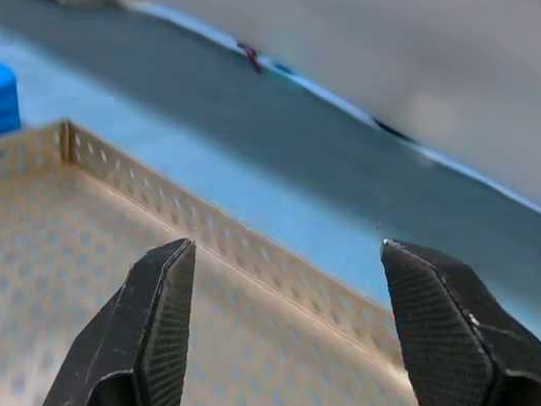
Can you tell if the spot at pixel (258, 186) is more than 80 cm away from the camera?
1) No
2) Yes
1
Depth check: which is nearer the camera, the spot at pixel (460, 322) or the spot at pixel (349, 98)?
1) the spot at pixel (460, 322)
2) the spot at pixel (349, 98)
1
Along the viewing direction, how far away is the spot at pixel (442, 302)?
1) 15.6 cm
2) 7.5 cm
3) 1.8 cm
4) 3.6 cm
2
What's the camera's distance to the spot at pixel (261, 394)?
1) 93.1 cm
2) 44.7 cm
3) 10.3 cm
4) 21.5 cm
4
